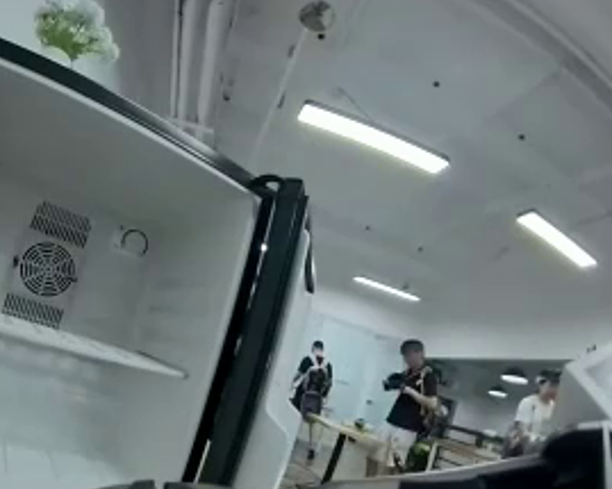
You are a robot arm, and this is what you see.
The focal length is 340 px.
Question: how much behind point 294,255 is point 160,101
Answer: Roughly 2.95 m

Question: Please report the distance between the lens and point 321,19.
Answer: Roughly 2.04 m

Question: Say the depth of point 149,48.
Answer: Roughly 2.72 m

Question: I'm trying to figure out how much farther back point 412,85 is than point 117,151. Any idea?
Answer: Roughly 3.31 m

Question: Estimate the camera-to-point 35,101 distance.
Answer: Roughly 0.27 m

